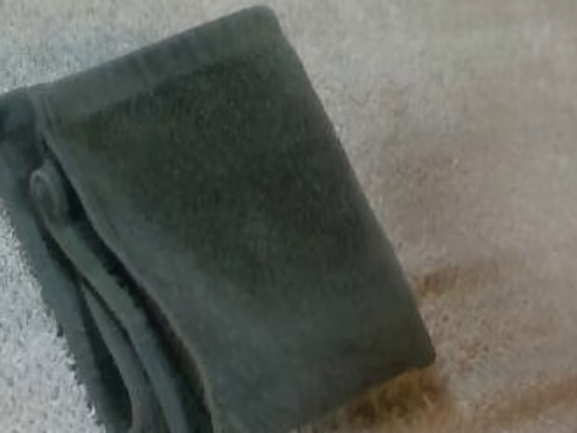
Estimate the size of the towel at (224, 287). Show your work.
Physical span ≈ 13.0 cm
Endpoints: (120, 59), (289, 430)
Span in the image = sqrt((289 - 120)^2 + (430 - 59)^2) = 408 px
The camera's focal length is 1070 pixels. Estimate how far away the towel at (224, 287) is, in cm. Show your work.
Distance from the camera = focal length * physical span / span in the image = 1070 * 13.0 / 408 = 34.1 cm
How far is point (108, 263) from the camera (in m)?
0.324
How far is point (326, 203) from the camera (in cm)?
36.8
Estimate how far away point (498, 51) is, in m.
0.481
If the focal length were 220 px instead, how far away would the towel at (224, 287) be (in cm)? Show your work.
Distance from the camera = focal length * physical span / span in the image = 220 * 13.0 / 408 = 7.0 cm
